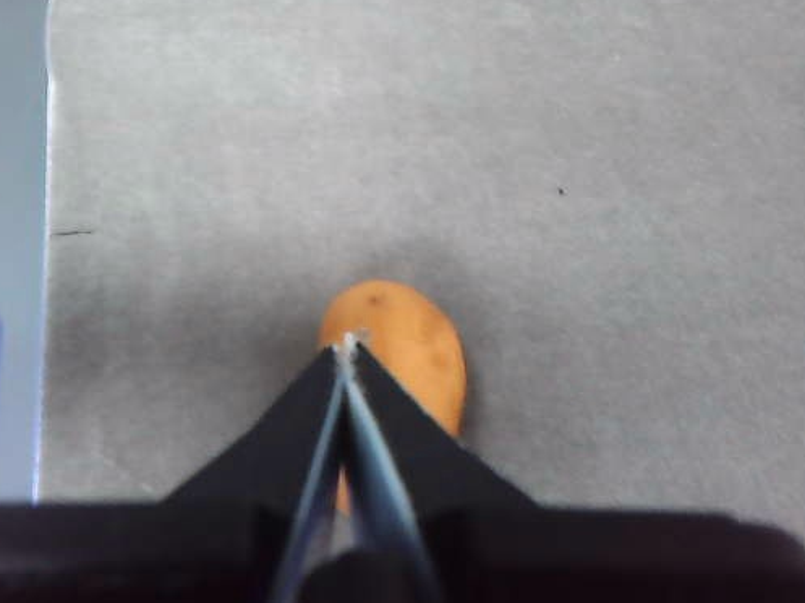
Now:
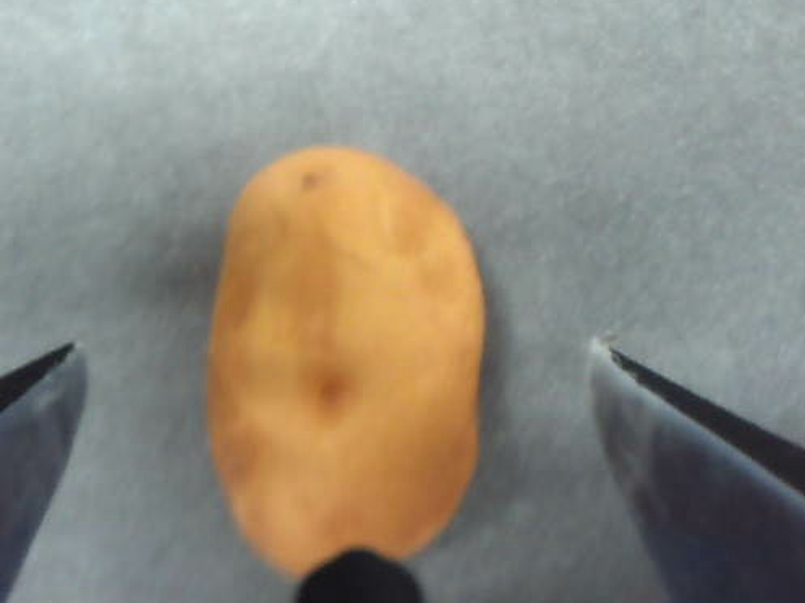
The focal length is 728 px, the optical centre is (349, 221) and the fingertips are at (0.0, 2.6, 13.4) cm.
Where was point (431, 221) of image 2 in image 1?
[439, 328]
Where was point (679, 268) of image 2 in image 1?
[590, 371]
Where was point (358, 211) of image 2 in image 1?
[400, 319]
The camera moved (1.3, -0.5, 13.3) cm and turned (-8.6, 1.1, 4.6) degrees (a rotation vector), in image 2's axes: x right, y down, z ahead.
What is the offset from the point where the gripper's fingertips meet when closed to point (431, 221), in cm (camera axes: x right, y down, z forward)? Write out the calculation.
Match in image 1: (439, 328)
Lens distortion: small, but there's too little parallax to triangulate reliably
Estimated depth ≈ 15.1 cm
Right of the camera = (x − centre x) × depth / focal length = (431 − 349) × 15.1 / 728 = 1.7 cm
Down from the camera = (y − centre y) × depth / focal length = (221 − 221) × 15.1 / 728 = 0.0 cm
From the fingertips = (right, down, depth) − fingertips = (1.7, 0.0, 15.1) − (0.0, 2.6, 13.4) = (1.7, -2.6, 1.7) cm
Between the fingers? no
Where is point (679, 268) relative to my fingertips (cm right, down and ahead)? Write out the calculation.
Match in image 1: (590, 371)
Lens distortion: small
Without the rotation = (590, 371) rotated by (8.6, -1.1, -4.6) degrees = (577, 241)
Shift in x = 577 − 679 = -102 px
Pixels from centre = 577 − 349 = 228 px
Depth = (focal length × move right − pixels from centre × move ahead) / shift = (728 × 1.3 − 228 × 13.3) / (-102) = (946.4 − 3032.4) / (-102) = -2086 / (-102) = 20.5 cm
Right of the camera = (x − centre x) × depth / focal length = (679 − 349) × 20.5 / 728 = 9.3 cm
Down from the camera = (y − centre y) × depth / focal length = (268 − 221) × 20.5 / 728 = 1.3 cm
From the fingertips = (right, down, depth) − fingertips = (9.3, 1.3, 20.5) − (0.0, 2.6, 13.4) = (9.3, -1.3, 7.1) cm
Between the fingers? no
